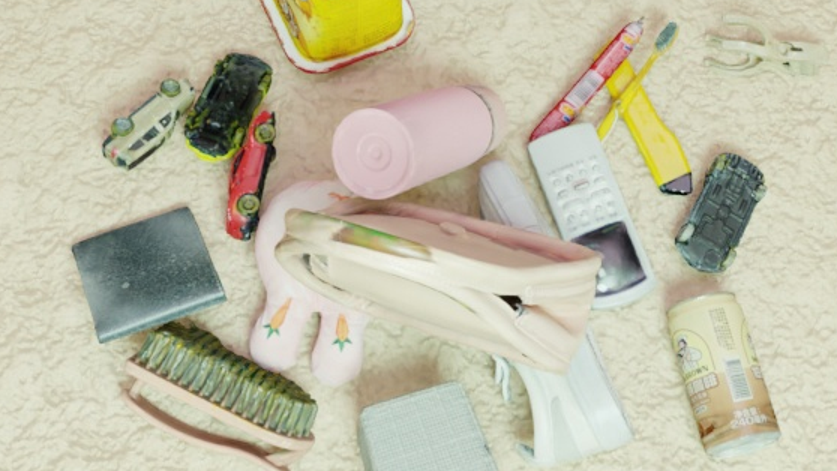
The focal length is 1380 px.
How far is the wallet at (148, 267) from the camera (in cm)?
103.2
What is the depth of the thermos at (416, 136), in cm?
104.5
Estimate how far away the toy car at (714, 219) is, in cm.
111.0
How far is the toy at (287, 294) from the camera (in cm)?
105.4
